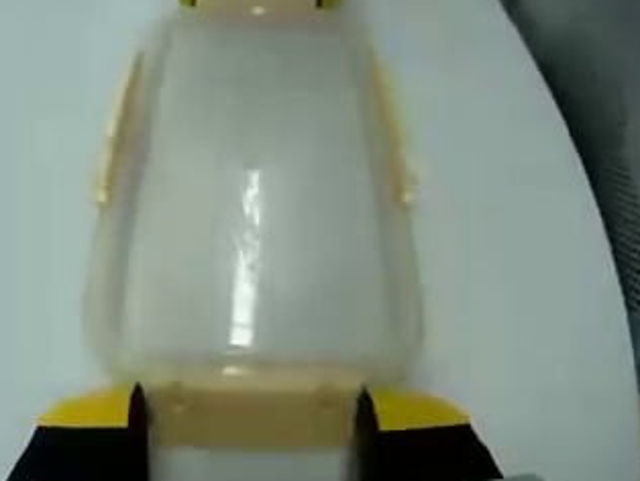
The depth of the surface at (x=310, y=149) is 171 millimetres.
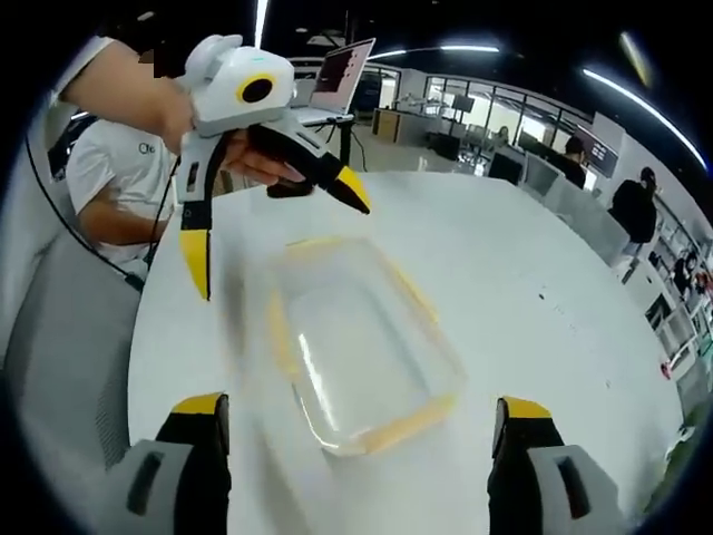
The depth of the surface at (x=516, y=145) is 3152 millimetres.
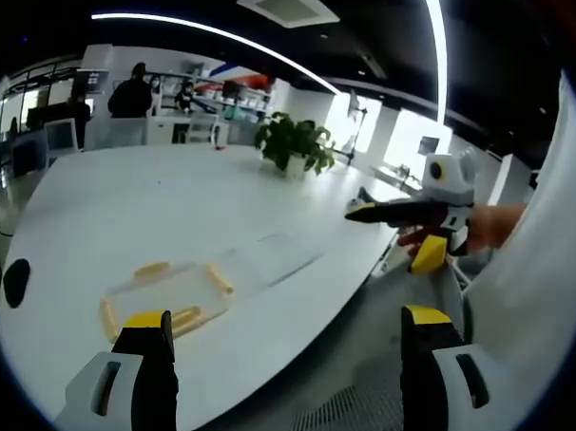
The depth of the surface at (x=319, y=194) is 841 millimetres.
